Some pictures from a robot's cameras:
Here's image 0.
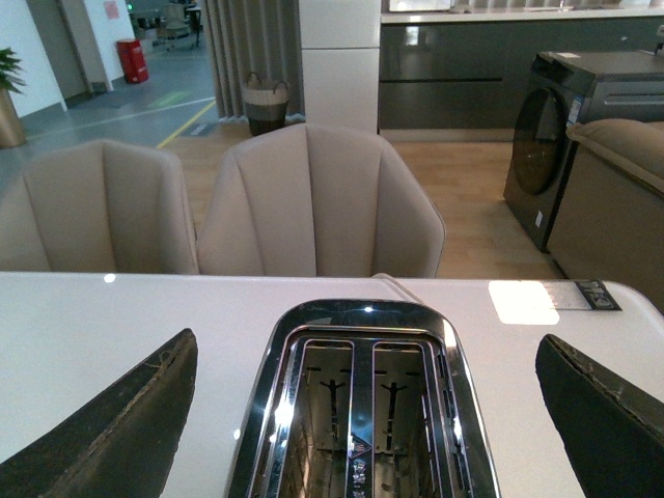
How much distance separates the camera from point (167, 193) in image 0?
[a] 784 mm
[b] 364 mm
a
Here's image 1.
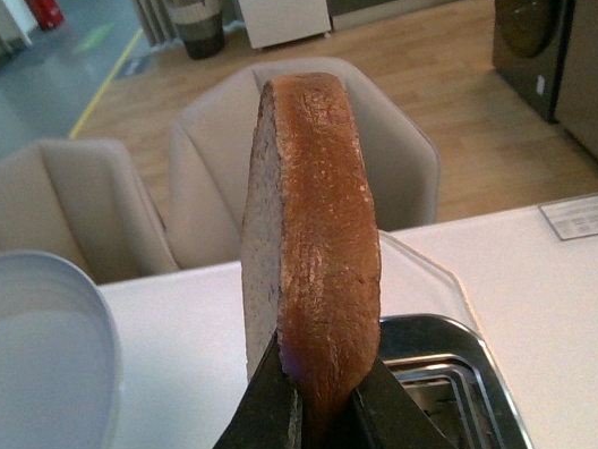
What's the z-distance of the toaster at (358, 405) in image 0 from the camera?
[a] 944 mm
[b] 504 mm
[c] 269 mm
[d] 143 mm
c
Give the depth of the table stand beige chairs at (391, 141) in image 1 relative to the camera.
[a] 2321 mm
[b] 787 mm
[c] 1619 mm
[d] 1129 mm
b
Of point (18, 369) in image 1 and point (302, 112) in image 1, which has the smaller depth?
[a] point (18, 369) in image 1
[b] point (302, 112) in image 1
b
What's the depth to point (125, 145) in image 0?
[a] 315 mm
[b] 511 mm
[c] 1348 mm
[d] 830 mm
d
